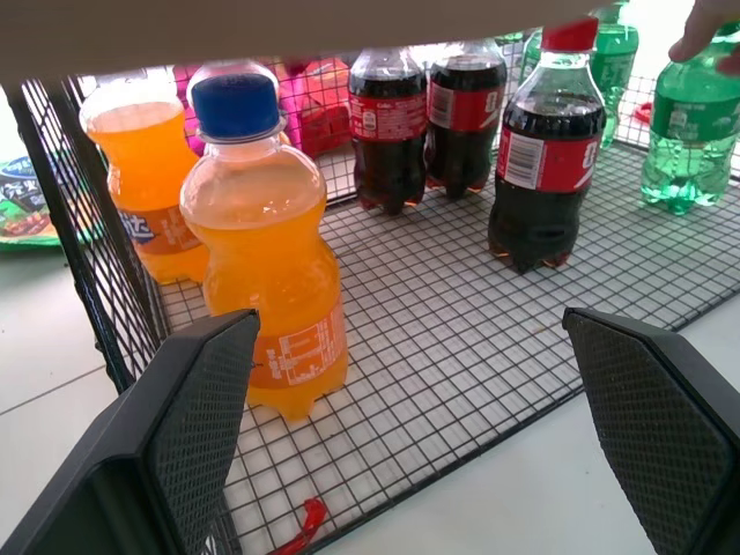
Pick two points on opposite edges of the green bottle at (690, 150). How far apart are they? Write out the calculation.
Physical span ≈ 12.6 cm
Opposite edges: (681, 213), (707, 46)
Apparent span = √((707 − 681)² + (213 − 46)²) = 169 px
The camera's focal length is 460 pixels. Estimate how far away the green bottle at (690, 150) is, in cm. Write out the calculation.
Distance from the camera = focal length × physical span / apparent span = 460 × 12.6 / 169 = 34.3 cm
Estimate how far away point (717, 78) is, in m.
0.31
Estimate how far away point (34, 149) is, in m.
0.12
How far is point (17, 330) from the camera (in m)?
0.30
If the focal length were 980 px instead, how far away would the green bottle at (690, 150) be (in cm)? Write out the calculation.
Distance from the camera = focal length × physical span / apparent span = 980 × 12.6 / 169 = 73.1 cm
